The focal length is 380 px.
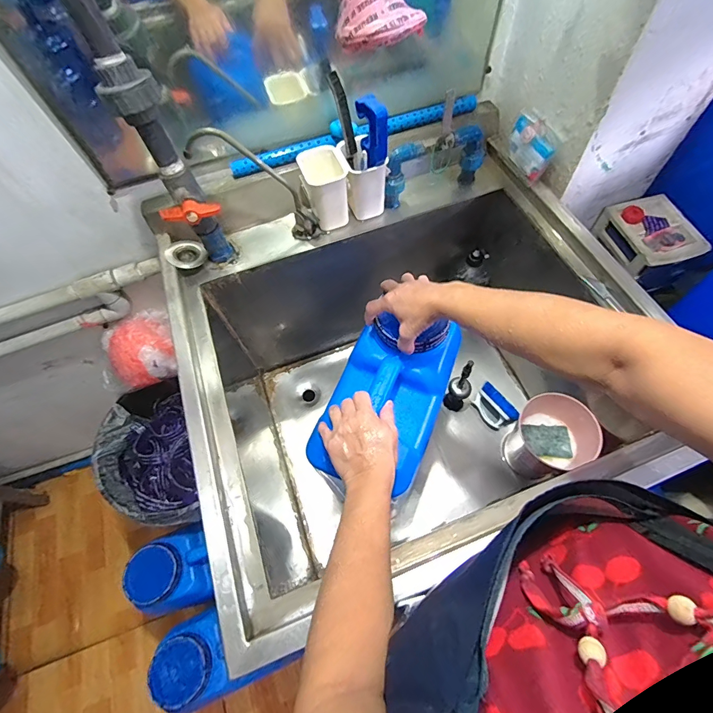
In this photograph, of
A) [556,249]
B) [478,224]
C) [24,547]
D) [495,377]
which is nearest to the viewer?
[556,249]

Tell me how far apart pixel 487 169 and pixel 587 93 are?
0.221m

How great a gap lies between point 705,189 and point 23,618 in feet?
6.789

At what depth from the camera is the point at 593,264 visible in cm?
63.0

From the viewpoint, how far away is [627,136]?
64.3cm

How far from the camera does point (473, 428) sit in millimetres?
909

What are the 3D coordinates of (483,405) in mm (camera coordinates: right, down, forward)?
(308, 118, 921)

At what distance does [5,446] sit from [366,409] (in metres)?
1.250

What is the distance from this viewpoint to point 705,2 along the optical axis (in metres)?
0.479

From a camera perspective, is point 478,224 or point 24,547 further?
point 24,547

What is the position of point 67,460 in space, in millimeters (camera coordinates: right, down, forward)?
(-968, 348, 1301)

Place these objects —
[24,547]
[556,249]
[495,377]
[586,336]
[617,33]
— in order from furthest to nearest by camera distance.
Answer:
[24,547] → [495,377] → [556,249] → [617,33] → [586,336]

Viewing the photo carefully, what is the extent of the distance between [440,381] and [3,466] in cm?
133.9

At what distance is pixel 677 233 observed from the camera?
750mm

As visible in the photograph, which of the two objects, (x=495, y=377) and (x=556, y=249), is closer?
(x=556, y=249)

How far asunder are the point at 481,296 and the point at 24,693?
62.55 inches

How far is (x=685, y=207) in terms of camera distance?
2.618 feet

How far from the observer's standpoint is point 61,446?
1.256 meters

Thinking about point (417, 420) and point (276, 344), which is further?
point (276, 344)

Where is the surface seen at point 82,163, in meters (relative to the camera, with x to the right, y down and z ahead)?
(-0.449, -0.316, 0.637)

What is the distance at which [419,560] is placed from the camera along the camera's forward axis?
46.5cm

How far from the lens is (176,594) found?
0.851 m

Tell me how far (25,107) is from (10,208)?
171 mm
